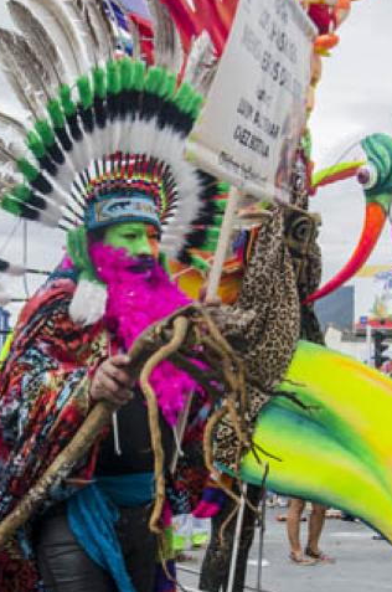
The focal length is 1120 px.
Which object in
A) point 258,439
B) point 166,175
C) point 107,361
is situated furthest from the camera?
point 258,439

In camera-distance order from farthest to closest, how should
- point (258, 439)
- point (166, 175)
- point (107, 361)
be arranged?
point (258, 439) → point (166, 175) → point (107, 361)

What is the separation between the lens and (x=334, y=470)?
5231 millimetres

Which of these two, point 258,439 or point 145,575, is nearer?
point 145,575

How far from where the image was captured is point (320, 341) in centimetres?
572

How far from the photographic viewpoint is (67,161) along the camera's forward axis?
3.03m

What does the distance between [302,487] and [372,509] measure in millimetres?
349

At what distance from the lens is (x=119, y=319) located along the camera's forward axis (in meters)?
2.94

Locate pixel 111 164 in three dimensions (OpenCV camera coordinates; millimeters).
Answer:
(-228, -352, 3039)

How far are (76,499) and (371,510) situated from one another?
2606 millimetres

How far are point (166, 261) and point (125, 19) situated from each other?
29.3 inches

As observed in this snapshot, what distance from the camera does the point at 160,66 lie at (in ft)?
10.2

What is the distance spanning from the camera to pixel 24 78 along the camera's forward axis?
301cm

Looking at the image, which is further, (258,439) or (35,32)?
(258,439)

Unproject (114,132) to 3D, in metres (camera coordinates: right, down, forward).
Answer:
(-0.22, -0.44, 3.04)

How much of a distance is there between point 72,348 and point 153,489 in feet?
1.46

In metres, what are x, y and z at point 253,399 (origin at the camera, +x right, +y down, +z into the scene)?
(0.27, 0.47, 5.15)

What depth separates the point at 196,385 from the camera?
308 cm

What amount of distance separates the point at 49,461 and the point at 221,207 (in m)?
1.01

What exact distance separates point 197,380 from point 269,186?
0.61 m

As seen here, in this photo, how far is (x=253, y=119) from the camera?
2988mm

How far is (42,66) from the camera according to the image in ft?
9.88

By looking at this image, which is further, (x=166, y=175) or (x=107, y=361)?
(x=166, y=175)
